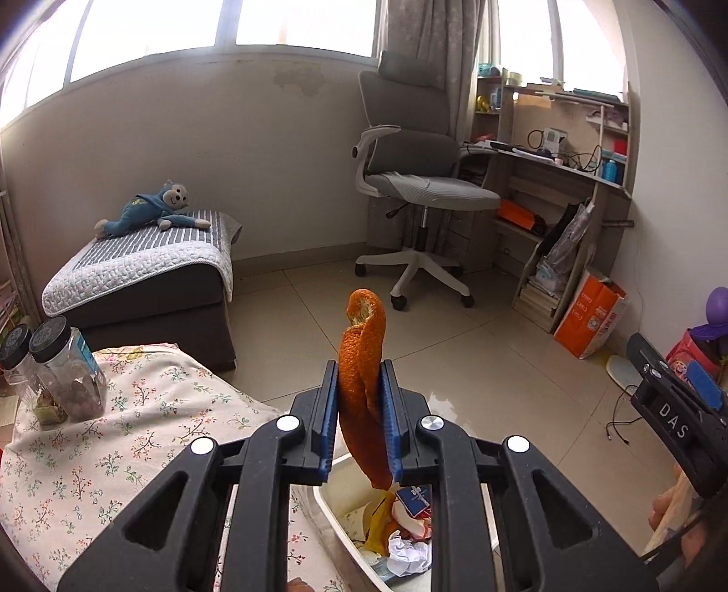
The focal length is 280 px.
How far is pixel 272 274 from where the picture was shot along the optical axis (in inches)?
51.72

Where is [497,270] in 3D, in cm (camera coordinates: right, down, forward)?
(85.1, -19.0, 157.1)

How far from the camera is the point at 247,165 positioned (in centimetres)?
103.7

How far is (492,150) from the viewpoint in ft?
3.40

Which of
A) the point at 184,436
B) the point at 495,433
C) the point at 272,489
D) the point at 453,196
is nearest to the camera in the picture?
the point at 272,489

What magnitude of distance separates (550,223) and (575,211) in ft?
1.36

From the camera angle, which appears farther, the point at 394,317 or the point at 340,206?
the point at 340,206

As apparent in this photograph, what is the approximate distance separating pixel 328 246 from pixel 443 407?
3.292 feet

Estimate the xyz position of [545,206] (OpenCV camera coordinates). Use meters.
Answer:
(0.991, -0.507, 1.187)

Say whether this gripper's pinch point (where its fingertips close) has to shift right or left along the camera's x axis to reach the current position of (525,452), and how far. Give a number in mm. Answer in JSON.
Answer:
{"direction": "right", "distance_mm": 48}

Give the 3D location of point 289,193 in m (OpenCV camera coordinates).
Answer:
(-0.318, -0.496, 1.195)

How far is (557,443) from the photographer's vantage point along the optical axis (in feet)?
1.90

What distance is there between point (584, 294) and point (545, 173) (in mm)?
703

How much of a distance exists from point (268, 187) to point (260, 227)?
0.619 ft

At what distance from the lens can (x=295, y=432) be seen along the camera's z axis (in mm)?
74

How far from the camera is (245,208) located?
1134 mm

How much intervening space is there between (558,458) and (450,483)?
2.666 ft

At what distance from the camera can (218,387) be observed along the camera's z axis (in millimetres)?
429

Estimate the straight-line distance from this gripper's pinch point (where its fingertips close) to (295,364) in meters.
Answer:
0.74

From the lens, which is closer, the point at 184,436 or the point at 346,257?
the point at 184,436

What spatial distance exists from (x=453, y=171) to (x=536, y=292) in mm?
717

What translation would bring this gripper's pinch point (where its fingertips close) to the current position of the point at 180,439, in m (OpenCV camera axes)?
(-0.251, 0.160, 0.174)

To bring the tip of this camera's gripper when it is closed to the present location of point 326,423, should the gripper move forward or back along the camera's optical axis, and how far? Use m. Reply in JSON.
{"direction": "back", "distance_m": 0.049}

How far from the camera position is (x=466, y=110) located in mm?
1131

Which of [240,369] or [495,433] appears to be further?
[240,369]

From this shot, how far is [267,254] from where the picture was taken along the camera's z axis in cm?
129.7

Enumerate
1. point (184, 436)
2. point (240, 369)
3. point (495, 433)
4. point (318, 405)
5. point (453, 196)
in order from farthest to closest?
point (453, 196) > point (240, 369) > point (495, 433) > point (184, 436) > point (318, 405)
